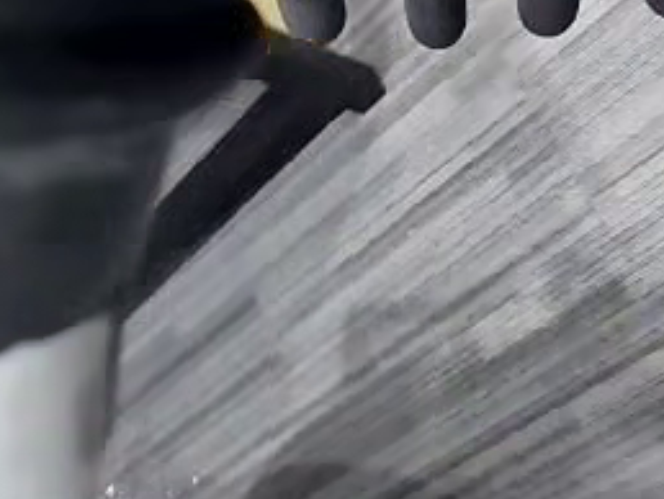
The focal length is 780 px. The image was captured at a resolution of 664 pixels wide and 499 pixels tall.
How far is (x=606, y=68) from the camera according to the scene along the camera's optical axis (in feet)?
2.04

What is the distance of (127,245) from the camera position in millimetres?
84

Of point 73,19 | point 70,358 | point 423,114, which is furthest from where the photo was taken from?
point 423,114

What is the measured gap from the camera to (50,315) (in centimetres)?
8.4

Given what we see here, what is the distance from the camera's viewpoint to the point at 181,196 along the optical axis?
88.1cm

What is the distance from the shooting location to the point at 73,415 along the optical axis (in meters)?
0.11

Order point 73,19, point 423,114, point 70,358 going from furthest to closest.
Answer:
point 423,114 > point 70,358 > point 73,19

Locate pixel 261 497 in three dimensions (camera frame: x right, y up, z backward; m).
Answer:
(-0.068, -0.245, -0.829)

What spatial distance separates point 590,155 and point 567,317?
137mm

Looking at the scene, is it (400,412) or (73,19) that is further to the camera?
(400,412)

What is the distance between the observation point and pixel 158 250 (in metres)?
0.95

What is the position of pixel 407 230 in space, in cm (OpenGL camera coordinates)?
(7.3, 1.9, -73.5)

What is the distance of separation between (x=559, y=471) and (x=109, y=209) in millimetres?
627

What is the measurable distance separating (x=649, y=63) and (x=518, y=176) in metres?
0.15

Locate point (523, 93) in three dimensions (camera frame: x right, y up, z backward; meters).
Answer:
(0.171, 0.139, -0.669)

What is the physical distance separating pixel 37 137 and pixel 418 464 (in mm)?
692

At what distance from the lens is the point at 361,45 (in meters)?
0.78

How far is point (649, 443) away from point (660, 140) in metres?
0.24

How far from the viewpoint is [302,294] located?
81.1 centimetres

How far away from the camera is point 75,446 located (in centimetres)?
11.7

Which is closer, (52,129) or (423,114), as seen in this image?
(52,129)

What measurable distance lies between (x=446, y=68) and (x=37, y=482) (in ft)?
2.15
